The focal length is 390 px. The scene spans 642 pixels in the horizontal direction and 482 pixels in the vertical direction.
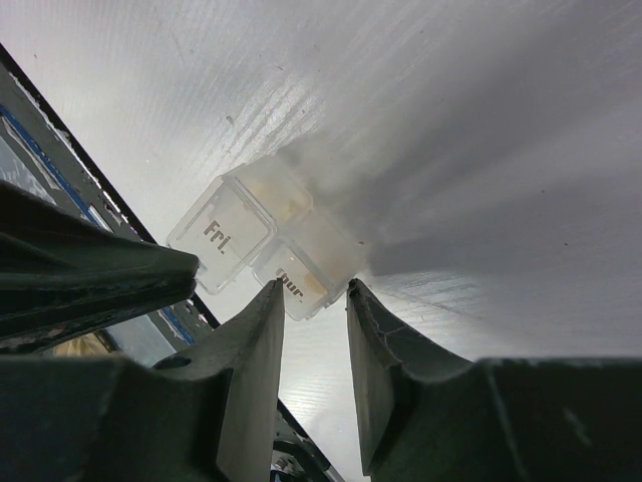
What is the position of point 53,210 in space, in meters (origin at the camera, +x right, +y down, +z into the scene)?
(-0.085, -0.010, 0.123)

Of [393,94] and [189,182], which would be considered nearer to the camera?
[393,94]

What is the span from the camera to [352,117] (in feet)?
0.379

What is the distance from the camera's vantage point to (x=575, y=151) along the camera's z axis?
0.277ft

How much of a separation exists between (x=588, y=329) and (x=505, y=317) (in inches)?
0.86

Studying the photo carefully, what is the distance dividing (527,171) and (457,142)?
0.018m

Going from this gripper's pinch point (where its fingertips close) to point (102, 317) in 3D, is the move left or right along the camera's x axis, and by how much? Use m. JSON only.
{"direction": "left", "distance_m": 0.060}

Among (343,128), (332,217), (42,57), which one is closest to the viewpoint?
(343,128)

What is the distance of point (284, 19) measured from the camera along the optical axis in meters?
0.111

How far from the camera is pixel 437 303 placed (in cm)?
13.5

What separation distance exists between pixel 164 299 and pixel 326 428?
0.185m

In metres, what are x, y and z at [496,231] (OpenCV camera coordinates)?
(0.048, -0.003, 0.107)

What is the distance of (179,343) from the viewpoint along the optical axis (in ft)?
1.164

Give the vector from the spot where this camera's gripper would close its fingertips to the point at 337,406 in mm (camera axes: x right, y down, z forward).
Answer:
(12, 80, 82)

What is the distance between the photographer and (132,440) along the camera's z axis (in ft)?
0.111

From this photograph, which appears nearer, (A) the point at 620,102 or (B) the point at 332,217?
(A) the point at 620,102

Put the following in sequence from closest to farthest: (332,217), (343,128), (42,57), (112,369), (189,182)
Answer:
(112,369) < (343,128) < (332,217) < (189,182) < (42,57)

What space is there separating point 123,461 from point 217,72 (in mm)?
135

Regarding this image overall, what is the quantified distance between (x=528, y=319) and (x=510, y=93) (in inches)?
2.61

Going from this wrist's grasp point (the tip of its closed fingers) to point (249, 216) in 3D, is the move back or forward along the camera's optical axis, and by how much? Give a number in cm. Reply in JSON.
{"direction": "back", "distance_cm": 2.0}

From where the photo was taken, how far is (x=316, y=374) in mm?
225

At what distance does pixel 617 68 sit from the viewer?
0.073 metres

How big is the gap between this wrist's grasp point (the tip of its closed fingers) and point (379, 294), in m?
0.025

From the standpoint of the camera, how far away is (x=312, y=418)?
0.268 metres

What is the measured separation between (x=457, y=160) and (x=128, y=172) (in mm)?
203

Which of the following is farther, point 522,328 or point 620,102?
point 522,328

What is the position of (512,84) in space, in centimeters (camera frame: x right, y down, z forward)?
(4.2, -3.4, 8.5)
